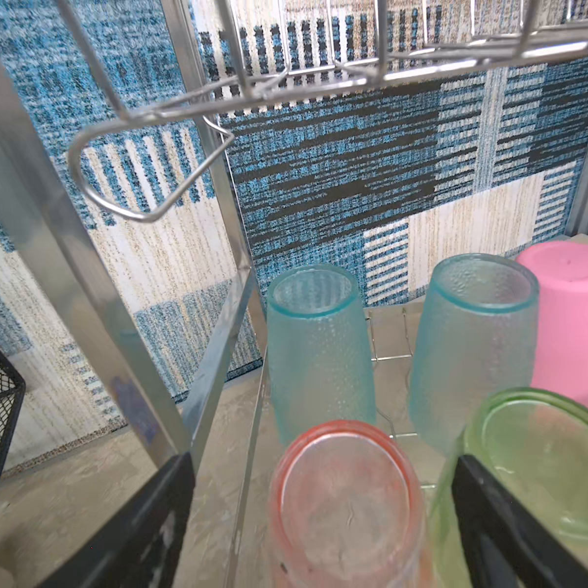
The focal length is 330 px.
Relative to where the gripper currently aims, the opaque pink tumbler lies 0.167 m to the right and 0.000 m up.
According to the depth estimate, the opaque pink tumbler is 0.209 m from the camera.
